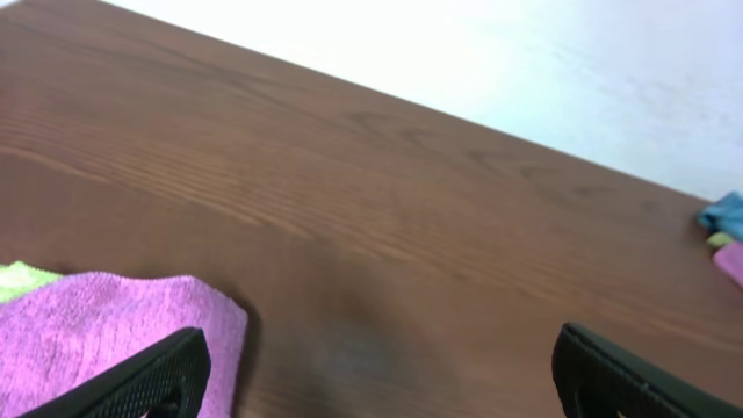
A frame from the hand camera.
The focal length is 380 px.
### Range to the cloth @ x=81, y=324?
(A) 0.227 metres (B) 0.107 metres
(A)

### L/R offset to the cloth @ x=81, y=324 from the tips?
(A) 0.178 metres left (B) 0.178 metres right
(A)

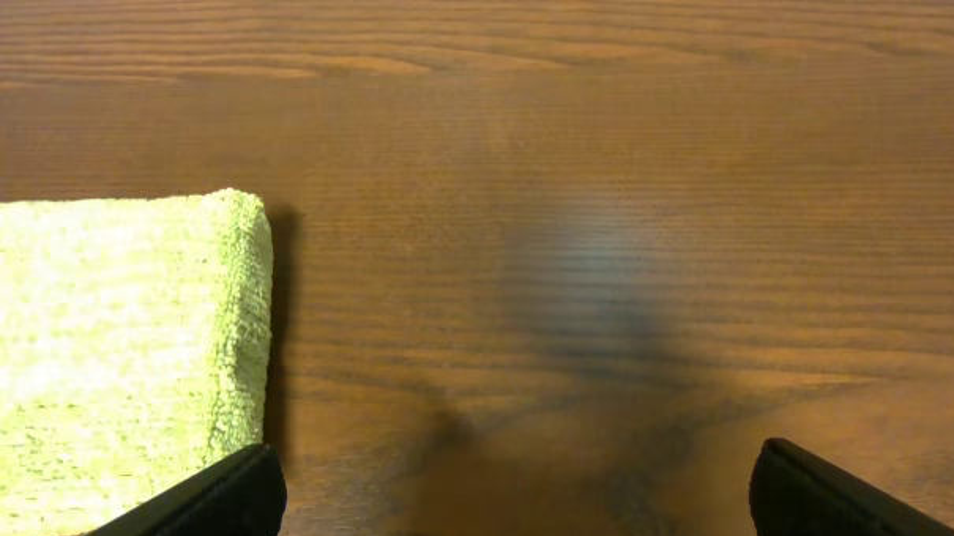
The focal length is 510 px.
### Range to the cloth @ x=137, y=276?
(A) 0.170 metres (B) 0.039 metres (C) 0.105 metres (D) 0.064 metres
(A)

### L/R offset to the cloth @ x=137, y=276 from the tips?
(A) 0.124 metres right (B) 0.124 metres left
(B)

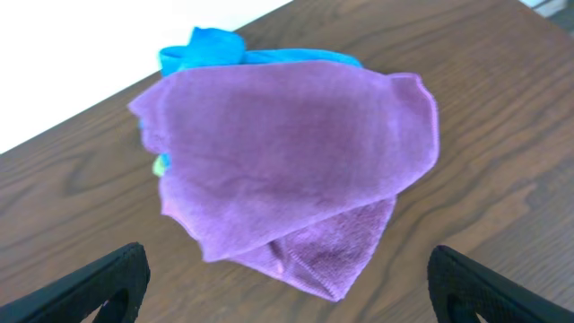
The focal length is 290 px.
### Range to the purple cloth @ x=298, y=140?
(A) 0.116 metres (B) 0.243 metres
(B)

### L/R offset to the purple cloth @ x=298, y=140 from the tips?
0.011 metres right

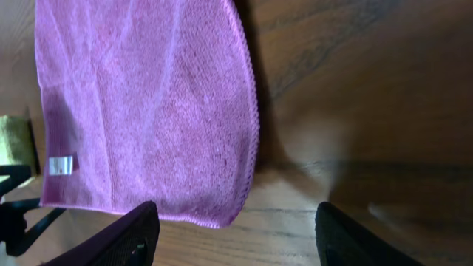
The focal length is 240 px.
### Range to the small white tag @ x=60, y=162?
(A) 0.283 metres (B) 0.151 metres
(A)

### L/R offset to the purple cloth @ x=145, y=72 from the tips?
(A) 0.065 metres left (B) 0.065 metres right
(A)

